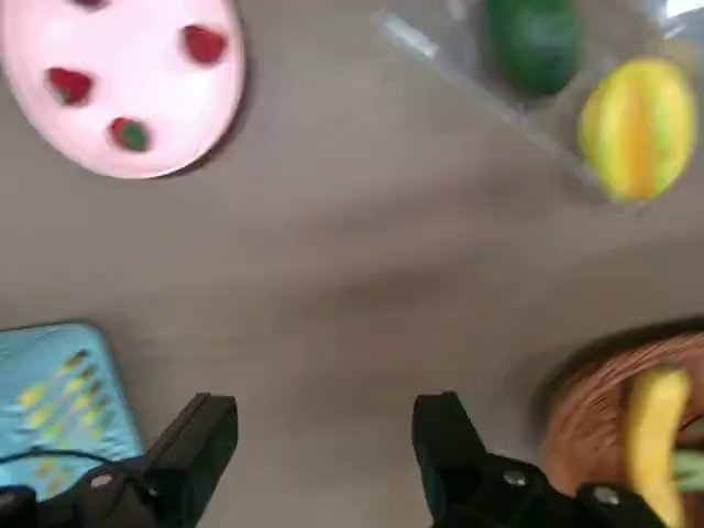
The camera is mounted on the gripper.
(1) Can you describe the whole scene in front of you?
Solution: You are looking down at a grayish-brown surface, with your two black gripper fingers at the bottom edge. A pink plate with red pieces is at the upper left, and clear plastic with a dark green item and a yellow one is at the upper right. A light blue container is at the lower left, and a brown woven basket holding a long yellow item is at the lower right.
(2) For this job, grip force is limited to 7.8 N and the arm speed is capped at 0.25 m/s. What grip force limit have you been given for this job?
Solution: The grip force limit is 7.8 N.
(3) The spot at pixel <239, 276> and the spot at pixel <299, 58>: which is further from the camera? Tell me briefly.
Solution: Probably the spot at pixel <239, 276>.
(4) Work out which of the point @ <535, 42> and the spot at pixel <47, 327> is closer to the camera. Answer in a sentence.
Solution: It looks like the point @ <535, 42> is nearer.
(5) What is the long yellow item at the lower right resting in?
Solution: The long yellow item is in a brown woven basket.
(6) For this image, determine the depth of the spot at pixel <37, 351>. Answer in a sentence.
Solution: That's 37.5cm.
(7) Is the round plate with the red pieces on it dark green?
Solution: No, the plate is pink.
